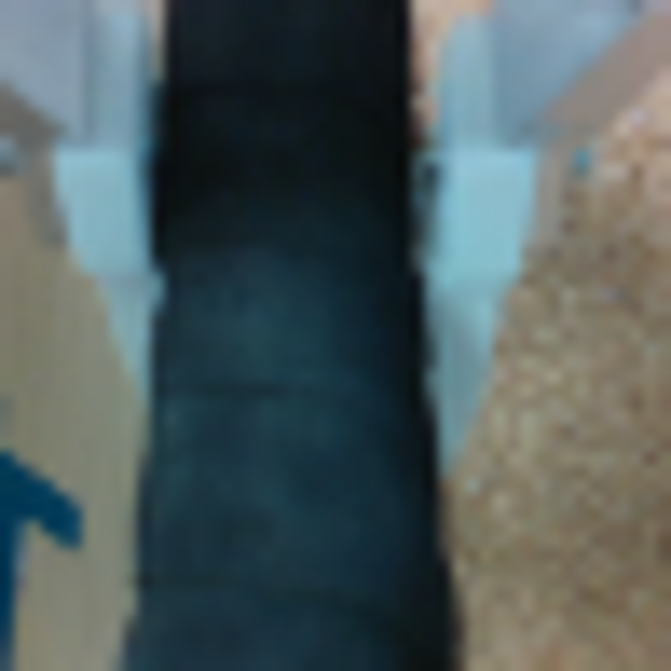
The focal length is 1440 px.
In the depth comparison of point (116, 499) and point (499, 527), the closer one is point (116, 499).
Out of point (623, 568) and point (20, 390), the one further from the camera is point (623, 568).
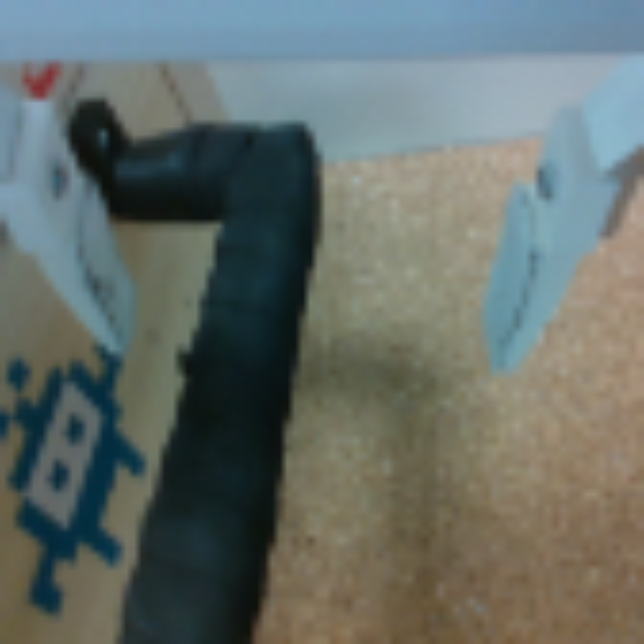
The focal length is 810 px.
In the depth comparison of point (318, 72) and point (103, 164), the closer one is point (103, 164).
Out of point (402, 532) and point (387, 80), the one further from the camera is point (387, 80).
